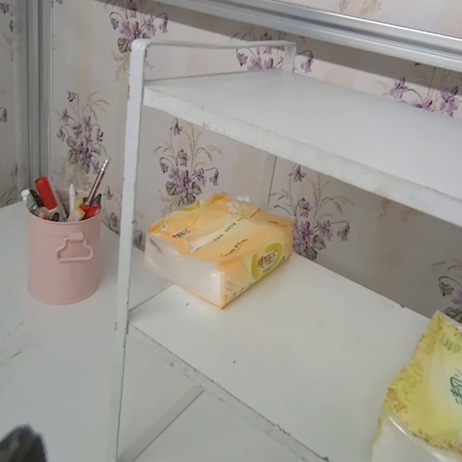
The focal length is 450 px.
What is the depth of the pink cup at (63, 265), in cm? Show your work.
Real span ≈ 11.1 cm
Endpoints: (63, 222), (63, 304)
Apparent span = 304 - 222 = 82 px
Distance = focal length × real span / apparent span = 450 × 11.1 / 82 = 60.9 cm
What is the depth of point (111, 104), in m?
0.765
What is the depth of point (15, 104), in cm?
81.1
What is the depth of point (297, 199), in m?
0.648
